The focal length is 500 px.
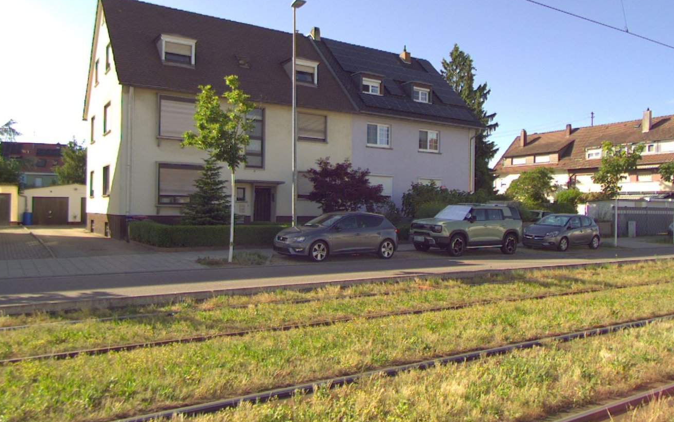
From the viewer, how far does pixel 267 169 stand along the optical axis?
24815mm

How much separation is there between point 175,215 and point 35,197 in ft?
72.6

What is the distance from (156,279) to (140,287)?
4.25ft

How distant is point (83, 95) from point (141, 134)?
9512mm

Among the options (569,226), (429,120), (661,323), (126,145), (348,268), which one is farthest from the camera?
(429,120)

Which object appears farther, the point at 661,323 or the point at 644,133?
the point at 644,133

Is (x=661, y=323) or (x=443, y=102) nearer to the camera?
(x=661, y=323)

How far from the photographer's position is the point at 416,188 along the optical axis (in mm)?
23442

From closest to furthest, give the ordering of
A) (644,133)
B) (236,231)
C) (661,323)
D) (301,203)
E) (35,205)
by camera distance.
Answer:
(661,323) → (236,231) → (301,203) → (35,205) → (644,133)

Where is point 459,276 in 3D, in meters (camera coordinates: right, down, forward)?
(2.60, 1.34, 11.13)

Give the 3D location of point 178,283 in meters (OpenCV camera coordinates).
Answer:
(-2.98, 1.30, 9.27)

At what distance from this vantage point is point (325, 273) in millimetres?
11373

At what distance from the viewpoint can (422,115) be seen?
29867 mm

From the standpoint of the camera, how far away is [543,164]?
63355mm

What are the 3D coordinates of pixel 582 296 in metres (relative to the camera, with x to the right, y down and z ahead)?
(4.17, 1.40, 9.08)

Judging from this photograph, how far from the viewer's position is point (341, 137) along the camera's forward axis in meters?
27.5

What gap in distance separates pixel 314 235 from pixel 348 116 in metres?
13.6

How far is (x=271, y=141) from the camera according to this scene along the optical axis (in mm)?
24937

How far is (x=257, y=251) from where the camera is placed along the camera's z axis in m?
14.6

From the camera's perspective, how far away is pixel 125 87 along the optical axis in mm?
20755

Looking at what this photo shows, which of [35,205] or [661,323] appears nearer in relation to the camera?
[661,323]

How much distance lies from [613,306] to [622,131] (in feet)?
198

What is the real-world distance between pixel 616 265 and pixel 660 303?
5.32m
